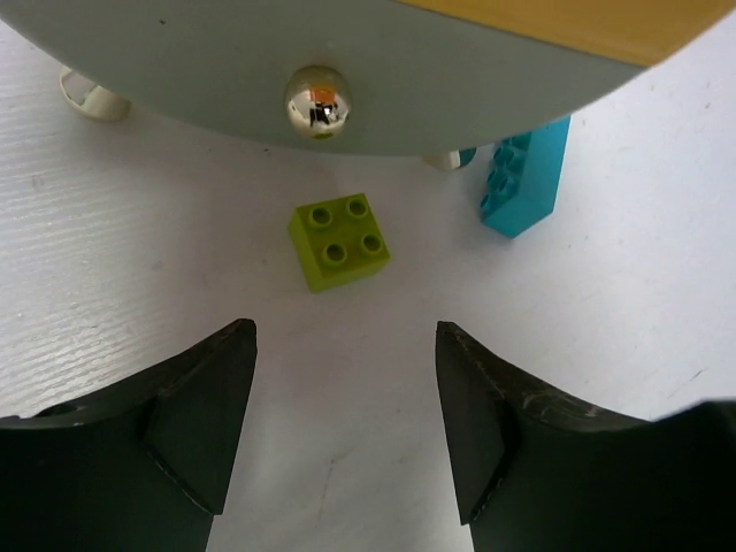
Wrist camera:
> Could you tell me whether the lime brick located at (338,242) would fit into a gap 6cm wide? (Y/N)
Y
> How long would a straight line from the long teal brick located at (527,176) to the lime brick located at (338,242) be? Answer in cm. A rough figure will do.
10cm
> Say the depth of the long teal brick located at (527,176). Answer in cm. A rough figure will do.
21cm
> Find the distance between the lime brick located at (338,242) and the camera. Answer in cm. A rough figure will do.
18cm
